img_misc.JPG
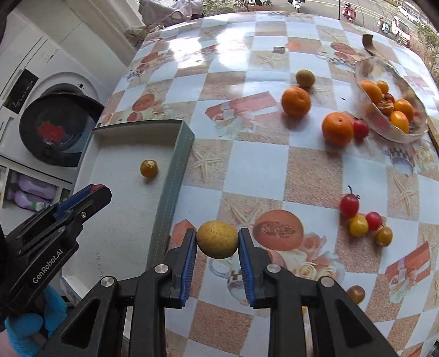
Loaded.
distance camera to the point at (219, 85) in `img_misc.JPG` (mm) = 252
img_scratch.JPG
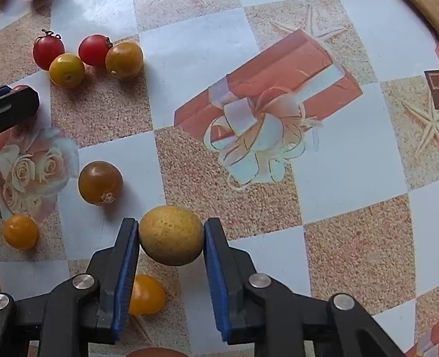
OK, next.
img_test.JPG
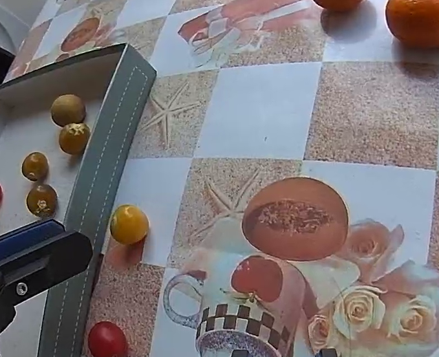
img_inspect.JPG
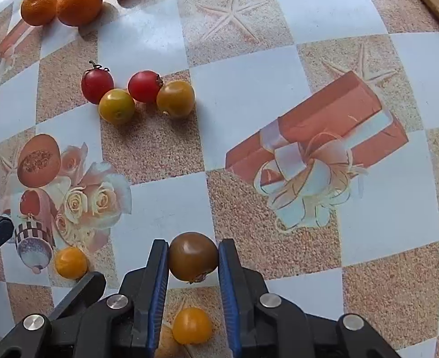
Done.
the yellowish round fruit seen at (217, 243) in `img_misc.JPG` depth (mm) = 108
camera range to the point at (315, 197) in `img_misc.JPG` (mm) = 169
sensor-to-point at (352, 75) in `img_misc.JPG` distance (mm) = 194
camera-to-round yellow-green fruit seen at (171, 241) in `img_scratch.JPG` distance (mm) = 103
